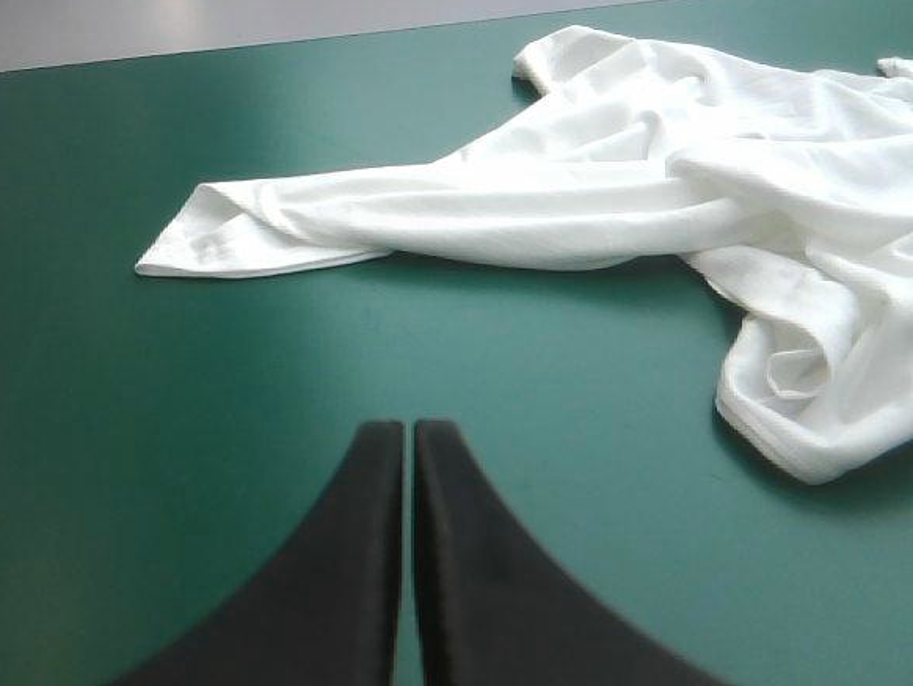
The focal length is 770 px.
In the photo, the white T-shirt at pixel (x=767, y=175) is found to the right of the gripper.
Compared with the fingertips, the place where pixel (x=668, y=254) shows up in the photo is higher.
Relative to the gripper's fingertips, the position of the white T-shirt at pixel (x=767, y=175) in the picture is higher.
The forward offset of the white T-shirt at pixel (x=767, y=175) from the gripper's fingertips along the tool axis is 287 mm.
